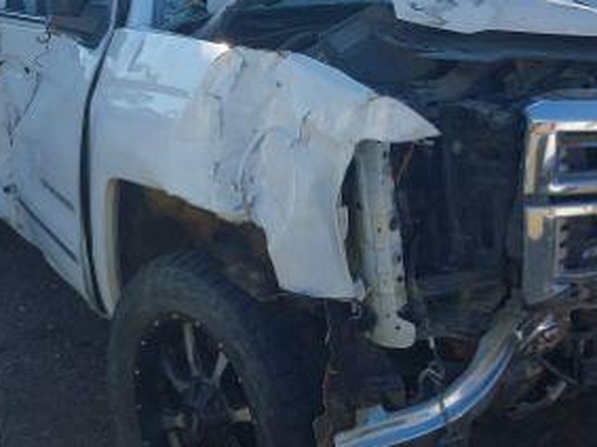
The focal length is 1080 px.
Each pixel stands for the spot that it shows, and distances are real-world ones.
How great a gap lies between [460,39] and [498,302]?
2.32ft

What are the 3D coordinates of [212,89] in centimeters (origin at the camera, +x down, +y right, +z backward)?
(-36, -23, -288)

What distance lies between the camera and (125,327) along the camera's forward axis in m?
3.29

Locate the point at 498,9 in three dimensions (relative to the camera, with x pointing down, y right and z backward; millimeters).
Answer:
(-552, 517, -2766)

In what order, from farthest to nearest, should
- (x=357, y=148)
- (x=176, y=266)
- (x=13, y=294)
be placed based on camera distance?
(x=13, y=294), (x=176, y=266), (x=357, y=148)

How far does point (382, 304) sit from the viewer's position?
8.49 feet

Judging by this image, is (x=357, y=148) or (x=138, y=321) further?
(x=138, y=321)

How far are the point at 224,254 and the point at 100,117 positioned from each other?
0.78m

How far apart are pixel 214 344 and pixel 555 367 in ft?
3.16

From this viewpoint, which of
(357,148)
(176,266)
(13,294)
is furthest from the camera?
(13,294)

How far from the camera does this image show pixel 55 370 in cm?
462

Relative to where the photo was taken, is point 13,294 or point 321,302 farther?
point 13,294

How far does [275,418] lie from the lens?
9.09 feet

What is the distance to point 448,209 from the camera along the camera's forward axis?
272cm

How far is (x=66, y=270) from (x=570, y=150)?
2.09m

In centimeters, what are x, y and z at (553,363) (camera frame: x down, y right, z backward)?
(38, 70, -296)

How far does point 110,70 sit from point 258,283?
101 centimetres

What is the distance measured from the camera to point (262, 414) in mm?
2790

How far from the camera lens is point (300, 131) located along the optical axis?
2.59 m

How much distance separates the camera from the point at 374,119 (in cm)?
244

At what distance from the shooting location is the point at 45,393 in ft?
14.5

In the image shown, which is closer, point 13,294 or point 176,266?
point 176,266

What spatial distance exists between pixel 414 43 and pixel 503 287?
2.22 ft
